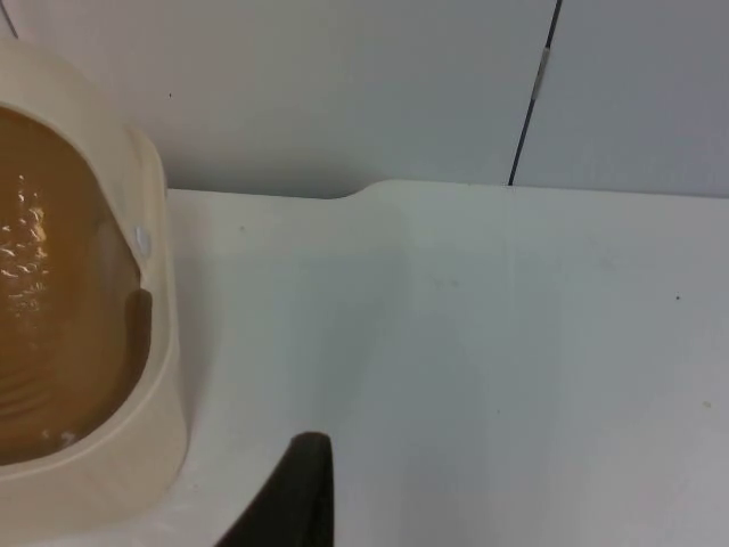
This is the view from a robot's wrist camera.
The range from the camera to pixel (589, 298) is 55.6 centimeters.
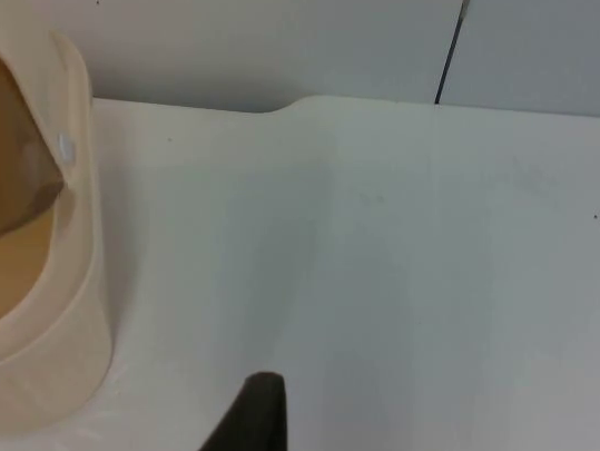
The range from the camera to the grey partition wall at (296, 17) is 54.4 centimeters.
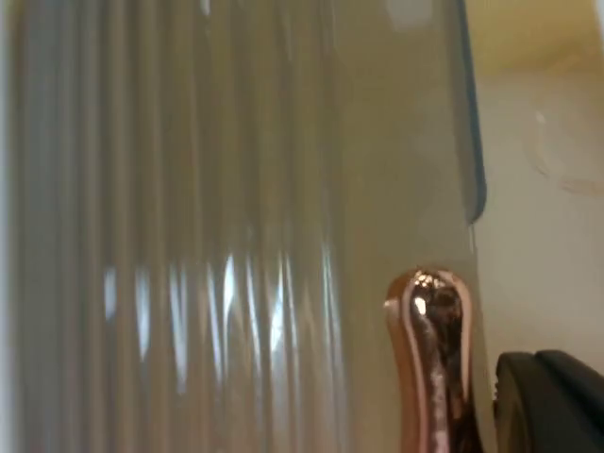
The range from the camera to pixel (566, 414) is 9.1 centimeters.
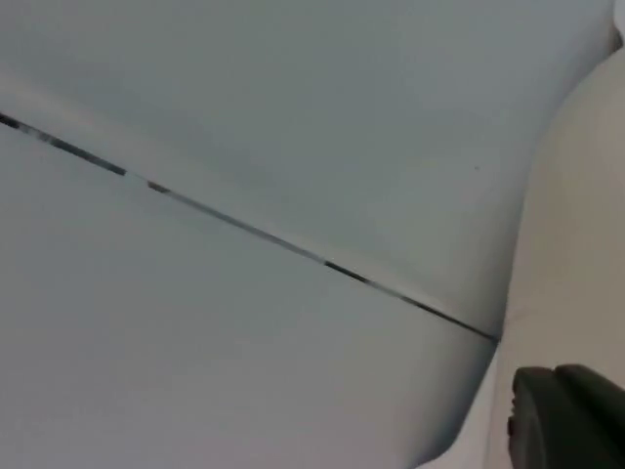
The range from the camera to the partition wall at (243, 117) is 32.0 centimeters.
